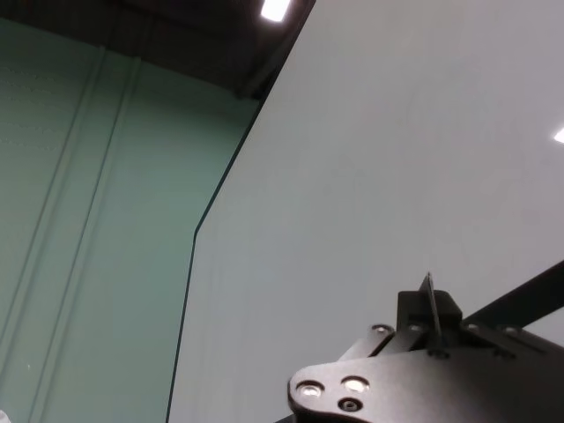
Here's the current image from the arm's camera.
(1) Could you estimate how far the table near (397,131) is from the camera? A rough figure will do. Write numbers in words.
Solution: thirty-four centimetres
(2) Give the depth of pixel (380,15) relative to the camera. A rough figure will do. Write numbers in words.
Solution: forty-two centimetres
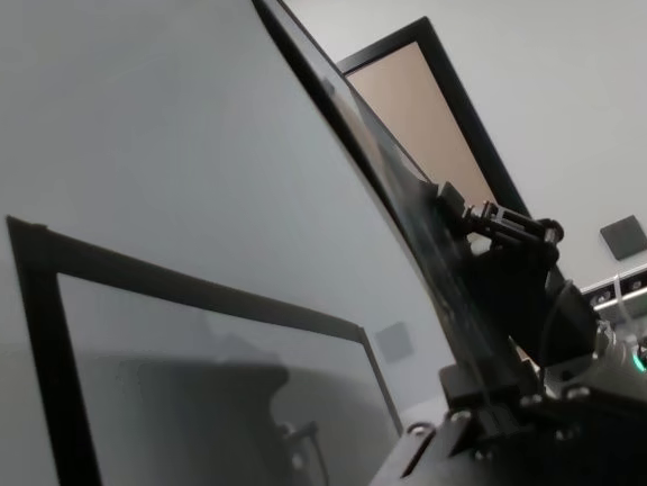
(3) Could you estimate how far pixel (623,169) is from the camera? A rough figure will do. Write numbers in words.
Solution: one hundred fifty-eight centimetres
(4) Give the depth of pixel (222,298) relative to the camera. A rough figure will do. Write numbers in words.
Solution: thirty-one centimetres
